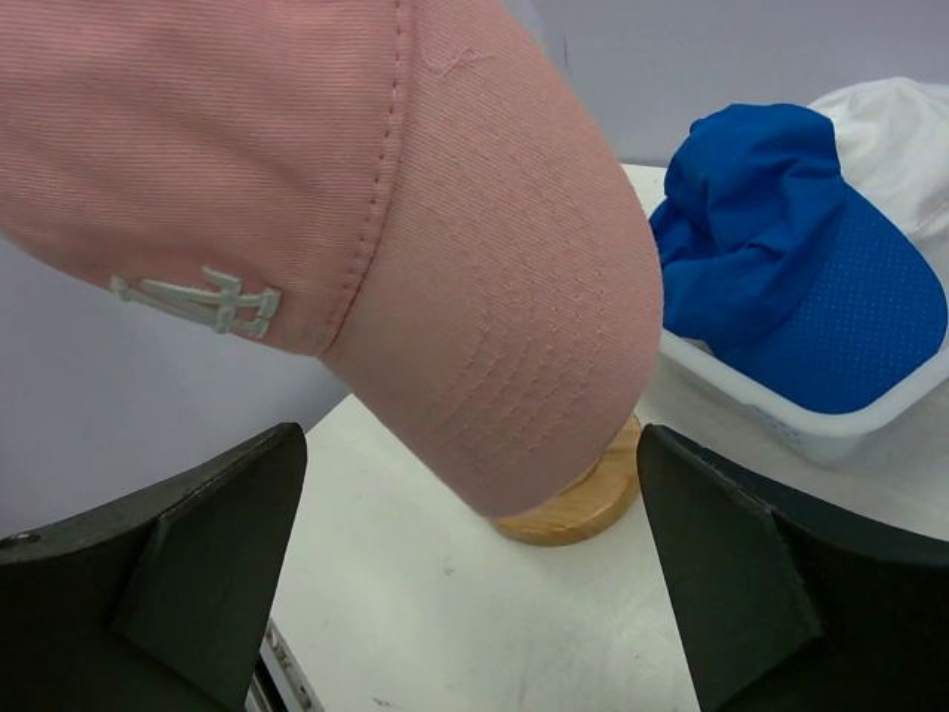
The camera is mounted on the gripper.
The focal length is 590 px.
A stop to keep the white hat seen at x=908, y=126 from being shoved away by the gripper should go on which side of the white hat seen at x=908, y=126, right or left, in the camera's view?
right
From the camera's view, which way would the white hat seen at x=908, y=126 have to be slid to move it away from the gripper, left or right?
right
